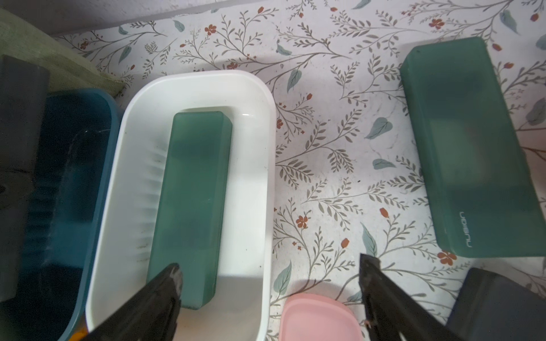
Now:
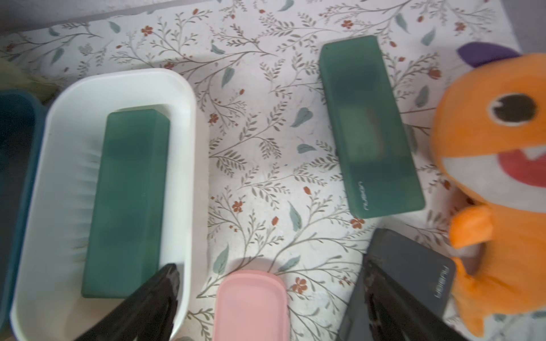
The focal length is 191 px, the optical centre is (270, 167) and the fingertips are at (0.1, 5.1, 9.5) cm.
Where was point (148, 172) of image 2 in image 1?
[212, 177]
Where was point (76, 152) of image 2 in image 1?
[145, 151]
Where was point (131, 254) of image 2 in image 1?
[195, 261]
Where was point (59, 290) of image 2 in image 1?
[124, 287]
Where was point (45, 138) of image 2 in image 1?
[121, 135]
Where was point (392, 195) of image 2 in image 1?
[504, 233]
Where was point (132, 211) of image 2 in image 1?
[196, 215]
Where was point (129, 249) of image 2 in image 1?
[193, 255]
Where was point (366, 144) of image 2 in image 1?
[464, 166]
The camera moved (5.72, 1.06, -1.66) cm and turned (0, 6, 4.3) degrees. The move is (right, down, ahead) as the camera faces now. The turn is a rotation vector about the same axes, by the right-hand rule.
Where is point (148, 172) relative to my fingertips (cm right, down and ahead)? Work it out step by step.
Same point in image 1: (212, 177)
Lens distortion: small
Without the rotation = (212, 177) rotated by (0, -6, -4.3) degrees = (190, 183)
Shift in x = 190 − 148 = 42 px
Pixels from centre = 190 − 270 = -80 px
Depth = (focal length × move right − pixels from centre × move ahead) ÷ shift = (191 × 5.72 − (-80) × (-1.66)) ÷ 42 = (1092.52 − 132.8) ÷ 42 = 959.72 ÷ 42 = 22.9 cm
Right of the camera = (x − centre x) × depth ÷ focal length = (148 − 270) × 22.9 ÷ 191 = -14.6 cm
Down from the camera = (y − centre y) × depth ÷ focal length = (172 − 167) × 22.9 ÷ 191 = 0.6 cm
From the fingertips = (right, down, depth) − fingertips = (-14.6, 0.6, 22.9) − (0.1, 5.1, 9.5) = (-14.7, -4.5, 13.4) cm
Would closing now pinch that exact spot? no
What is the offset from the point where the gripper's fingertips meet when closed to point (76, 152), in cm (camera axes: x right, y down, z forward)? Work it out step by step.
Same point in image 1: (145, 151)
Lens distortion: small
Without the rotation = (145, 151) rotated by (0, -6, -4.3) degrees = (113, 161)
Shift in x = 113 − 76 = 37 px
Pixels from centre = 113 − 270 = -157 px
Depth = (focal length × move right − pixels from centre × move ahead) ÷ shift = (191 × 5.72 − (-157) × (-1.66)) ÷ 37 = (1092.52 − 260.62) ÷ 37 = 831.9 ÷ 37 = 22.5 cm
Right of the camera ≈ -22.9 cm
Down from the camera ≈ -1.6 cm
From the fingertips = (right, down, depth) − fingertips = (-22.9, -1.6, 22.5) − (0.1, 5.1, 9.5) = (-23.0, -6.7, 13.0) cm
Would closing now pinch that exact spot? no
